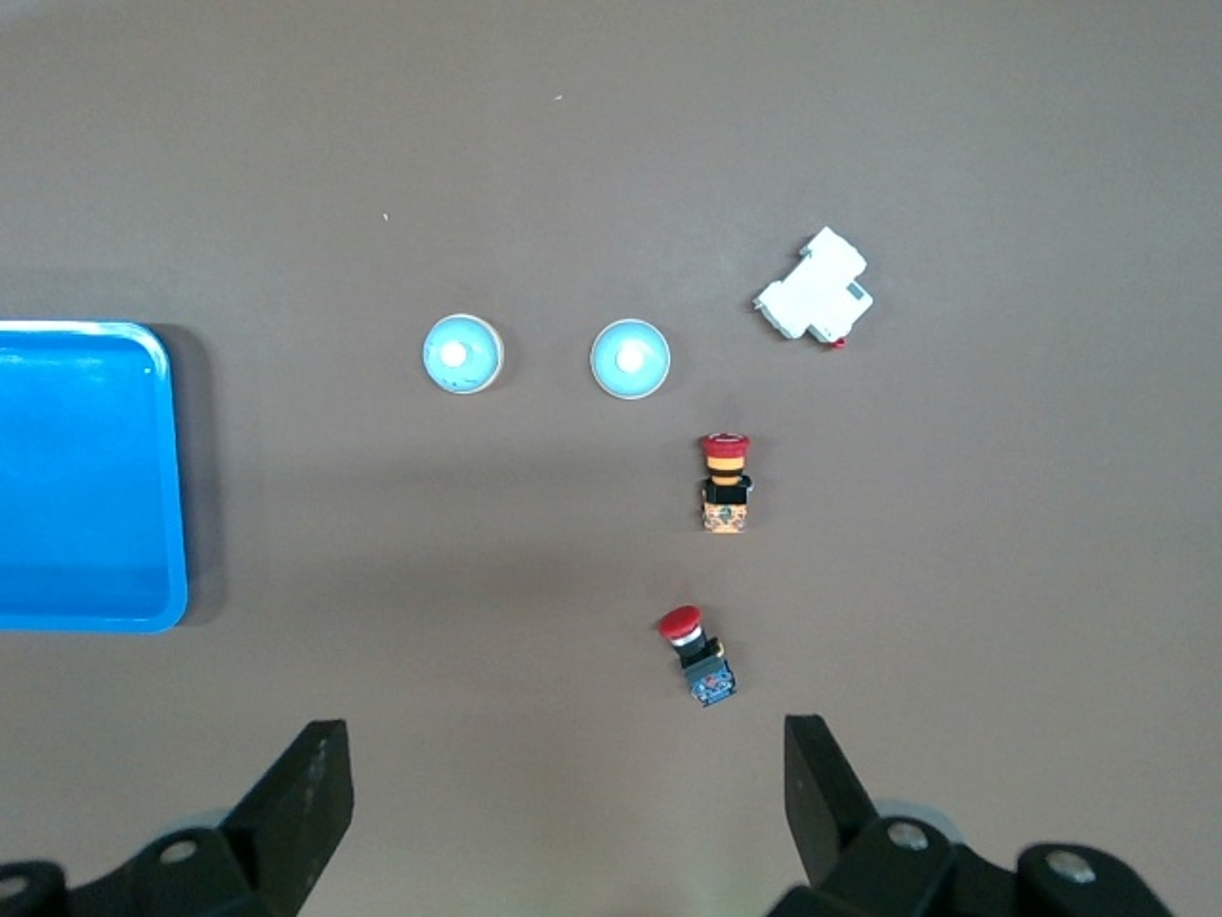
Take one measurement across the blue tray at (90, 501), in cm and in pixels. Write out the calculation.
Physical size ≈ 25.9 cm
Edge pixels: (93, 323), (93, 629)
Apparent size = 629 - 323 = 306 px
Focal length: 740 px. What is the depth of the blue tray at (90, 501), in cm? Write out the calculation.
Distance from the camera = focal length · physical size / apparent size = 740 · 25.9 / 306 = 62.6 cm
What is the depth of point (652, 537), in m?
0.627
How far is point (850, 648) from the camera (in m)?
0.633
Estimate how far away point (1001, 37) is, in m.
0.555
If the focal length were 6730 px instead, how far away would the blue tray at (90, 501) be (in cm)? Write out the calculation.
Distance from the camera = focal length · physical size / apparent size = 6730 · 25.9 / 306 = 569.6 cm
